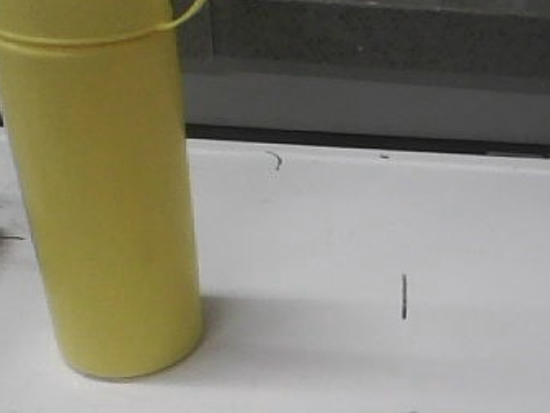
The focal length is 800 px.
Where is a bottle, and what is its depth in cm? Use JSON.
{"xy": [75, 7], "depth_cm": 24.9}
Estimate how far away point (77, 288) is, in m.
0.311
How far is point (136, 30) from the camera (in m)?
0.263
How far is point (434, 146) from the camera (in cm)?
53.9
